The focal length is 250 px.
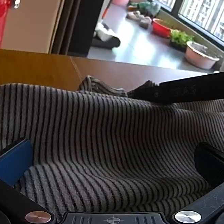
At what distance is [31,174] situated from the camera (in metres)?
0.13

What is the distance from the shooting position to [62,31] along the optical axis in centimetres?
105.3

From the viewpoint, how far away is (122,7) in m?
3.20

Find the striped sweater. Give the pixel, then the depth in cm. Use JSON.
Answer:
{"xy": [112, 129], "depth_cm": 17.3}

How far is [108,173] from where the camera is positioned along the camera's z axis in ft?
0.54

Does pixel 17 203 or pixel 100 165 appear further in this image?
pixel 100 165

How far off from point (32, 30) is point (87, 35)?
74.4 cm

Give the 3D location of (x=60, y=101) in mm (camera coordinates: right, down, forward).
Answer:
(-33, -6, 161)

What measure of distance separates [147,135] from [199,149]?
51mm

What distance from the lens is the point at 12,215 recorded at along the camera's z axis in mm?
66

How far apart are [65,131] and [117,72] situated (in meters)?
0.19

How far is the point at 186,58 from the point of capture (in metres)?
2.27

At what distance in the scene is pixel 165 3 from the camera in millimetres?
3113

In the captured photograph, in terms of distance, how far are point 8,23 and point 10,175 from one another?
74.9cm

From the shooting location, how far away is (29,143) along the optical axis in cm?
13.7

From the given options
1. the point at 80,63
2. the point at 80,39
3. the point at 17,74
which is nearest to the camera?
the point at 17,74

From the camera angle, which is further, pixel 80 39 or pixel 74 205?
pixel 80 39

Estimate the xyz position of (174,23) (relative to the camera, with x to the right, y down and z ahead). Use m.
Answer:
(0.730, -1.024, 2.787)
